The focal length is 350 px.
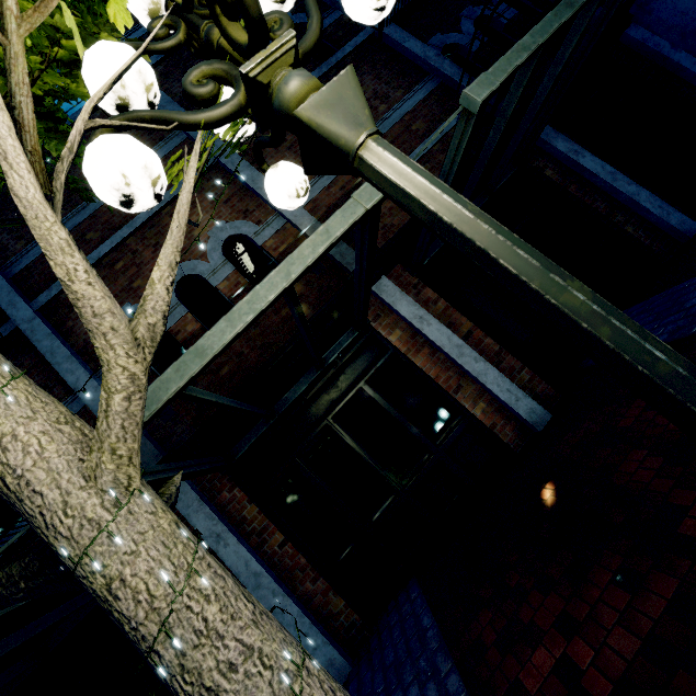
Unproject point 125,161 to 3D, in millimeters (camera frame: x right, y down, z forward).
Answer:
(-712, -599, 1126)

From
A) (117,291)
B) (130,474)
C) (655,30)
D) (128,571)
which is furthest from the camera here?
(655,30)

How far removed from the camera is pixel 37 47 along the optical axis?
142 centimetres

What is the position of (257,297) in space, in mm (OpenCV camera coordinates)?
(-586, -329, 2269)

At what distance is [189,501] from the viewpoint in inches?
180

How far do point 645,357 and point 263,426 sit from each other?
4.55 meters

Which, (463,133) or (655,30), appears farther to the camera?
(655,30)

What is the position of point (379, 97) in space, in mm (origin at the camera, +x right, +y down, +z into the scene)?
(585, -4582, 6390)

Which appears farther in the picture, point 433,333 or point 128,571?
point 433,333

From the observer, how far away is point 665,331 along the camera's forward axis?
3913 millimetres

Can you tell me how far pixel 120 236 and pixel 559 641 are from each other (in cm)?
708

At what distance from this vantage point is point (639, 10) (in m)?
7.41

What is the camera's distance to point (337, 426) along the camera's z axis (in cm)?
507

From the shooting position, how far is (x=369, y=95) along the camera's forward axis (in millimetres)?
6398

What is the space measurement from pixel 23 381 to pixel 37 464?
0.37m

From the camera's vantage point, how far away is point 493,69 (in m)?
2.71

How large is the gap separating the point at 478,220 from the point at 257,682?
1.48 meters

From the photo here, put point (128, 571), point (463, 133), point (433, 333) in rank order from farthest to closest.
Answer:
point (433, 333)
point (463, 133)
point (128, 571)

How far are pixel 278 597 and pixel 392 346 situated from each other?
3598 mm

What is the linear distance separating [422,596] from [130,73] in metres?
4.97

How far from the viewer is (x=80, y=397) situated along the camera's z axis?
494 centimetres

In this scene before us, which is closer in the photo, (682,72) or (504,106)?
(504,106)

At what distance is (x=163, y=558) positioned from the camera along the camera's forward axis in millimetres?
1074
